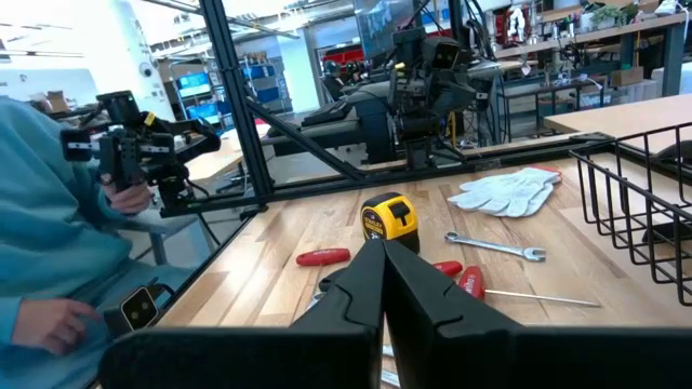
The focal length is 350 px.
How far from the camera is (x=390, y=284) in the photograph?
8.8cm

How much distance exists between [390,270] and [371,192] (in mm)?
641

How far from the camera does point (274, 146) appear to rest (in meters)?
1.11

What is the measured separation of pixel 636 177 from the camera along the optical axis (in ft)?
1.77

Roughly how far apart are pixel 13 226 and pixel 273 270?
1.319 ft

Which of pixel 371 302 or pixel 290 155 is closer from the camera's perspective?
pixel 371 302

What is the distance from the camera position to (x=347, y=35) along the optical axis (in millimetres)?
4220

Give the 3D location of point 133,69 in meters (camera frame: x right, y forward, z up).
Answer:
(-2.220, 3.545, 1.300)

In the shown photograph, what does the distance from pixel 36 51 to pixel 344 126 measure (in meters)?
3.87

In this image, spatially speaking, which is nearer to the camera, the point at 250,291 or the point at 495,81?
the point at 250,291

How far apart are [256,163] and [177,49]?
158.56 inches

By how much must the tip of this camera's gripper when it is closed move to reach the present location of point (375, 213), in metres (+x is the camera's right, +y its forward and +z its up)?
(0.022, 0.347, -0.003)

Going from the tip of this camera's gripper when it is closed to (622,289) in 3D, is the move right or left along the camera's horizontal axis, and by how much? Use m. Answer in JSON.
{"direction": "right", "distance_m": 0.248}

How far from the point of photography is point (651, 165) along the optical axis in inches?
22.15

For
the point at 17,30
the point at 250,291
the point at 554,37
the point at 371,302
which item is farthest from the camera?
the point at 17,30

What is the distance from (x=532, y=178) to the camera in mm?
588

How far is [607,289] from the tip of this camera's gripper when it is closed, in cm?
33.3

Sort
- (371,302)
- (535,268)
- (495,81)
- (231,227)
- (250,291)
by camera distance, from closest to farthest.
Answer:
(371,302)
(535,268)
(250,291)
(231,227)
(495,81)

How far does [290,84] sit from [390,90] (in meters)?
4.06

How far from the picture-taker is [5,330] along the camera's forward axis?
44.2 cm

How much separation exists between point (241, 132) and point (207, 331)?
0.77 metres

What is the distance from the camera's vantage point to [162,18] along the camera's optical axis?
379.3cm

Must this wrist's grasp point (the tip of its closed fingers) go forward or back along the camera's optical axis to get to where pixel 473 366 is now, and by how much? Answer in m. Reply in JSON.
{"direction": "back", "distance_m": 0.063}

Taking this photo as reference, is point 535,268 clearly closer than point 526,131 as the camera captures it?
Yes

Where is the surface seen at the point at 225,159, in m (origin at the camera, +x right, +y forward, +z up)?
(-0.715, 1.996, 0.214)

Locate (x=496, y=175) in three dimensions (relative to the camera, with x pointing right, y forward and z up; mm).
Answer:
(282, 676, 41)

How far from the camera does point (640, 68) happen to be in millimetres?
2550
